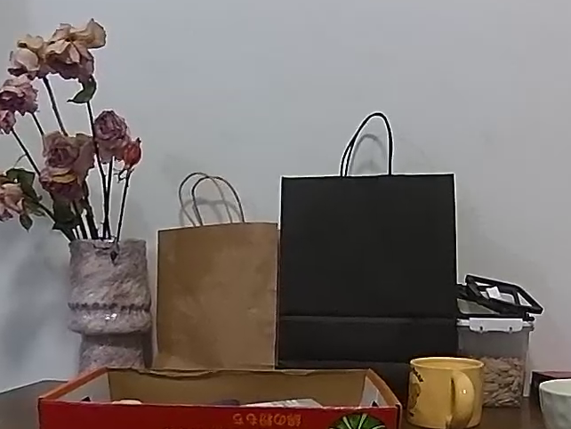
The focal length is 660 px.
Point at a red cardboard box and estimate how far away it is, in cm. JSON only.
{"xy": [186, 422], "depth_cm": 57.3}
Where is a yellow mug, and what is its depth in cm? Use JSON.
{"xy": [443, 393], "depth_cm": 73.5}
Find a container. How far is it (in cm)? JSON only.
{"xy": [497, 342], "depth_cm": 84.0}
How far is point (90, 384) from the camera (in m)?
0.747
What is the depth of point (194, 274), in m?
1.034
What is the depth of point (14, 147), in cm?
118.6
